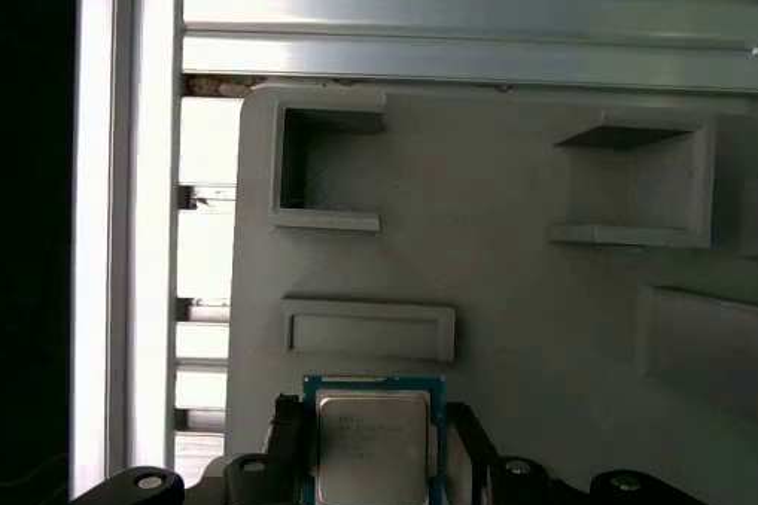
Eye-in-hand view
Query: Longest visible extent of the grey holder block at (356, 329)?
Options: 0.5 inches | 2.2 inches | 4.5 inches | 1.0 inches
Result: 2.2 inches
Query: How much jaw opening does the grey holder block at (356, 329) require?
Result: 0.7 inches.
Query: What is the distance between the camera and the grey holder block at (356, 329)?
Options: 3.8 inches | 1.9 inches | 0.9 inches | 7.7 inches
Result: 7.7 inches
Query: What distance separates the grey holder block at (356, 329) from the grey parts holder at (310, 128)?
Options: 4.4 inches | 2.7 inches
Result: 2.7 inches
